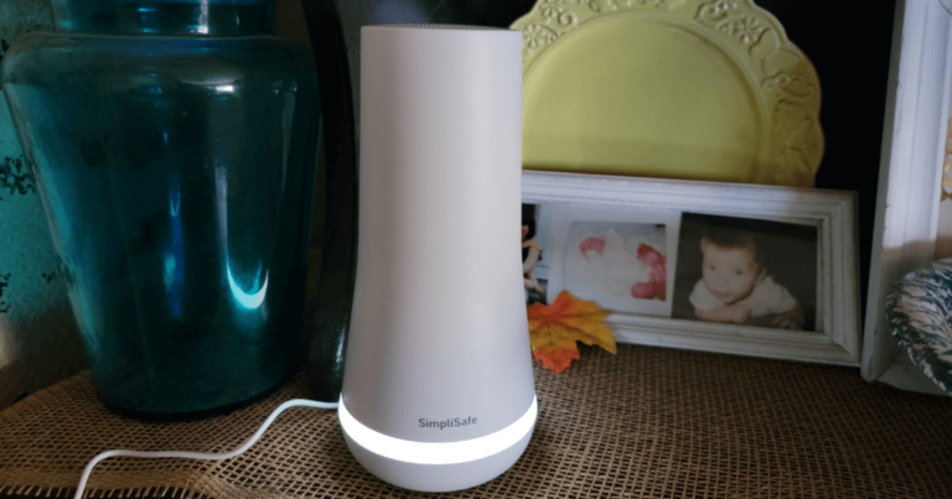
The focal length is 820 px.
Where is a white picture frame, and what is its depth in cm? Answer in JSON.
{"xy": [740, 206], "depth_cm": 46.7}
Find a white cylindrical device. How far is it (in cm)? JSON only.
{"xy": [439, 259], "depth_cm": 35.7}
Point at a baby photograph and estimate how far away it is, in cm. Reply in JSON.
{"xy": [746, 273], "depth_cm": 47.5}
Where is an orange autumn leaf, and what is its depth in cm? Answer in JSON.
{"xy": [567, 329], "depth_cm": 49.2}
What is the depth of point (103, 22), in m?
0.393
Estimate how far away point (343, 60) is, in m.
0.403
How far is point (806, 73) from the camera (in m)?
0.453
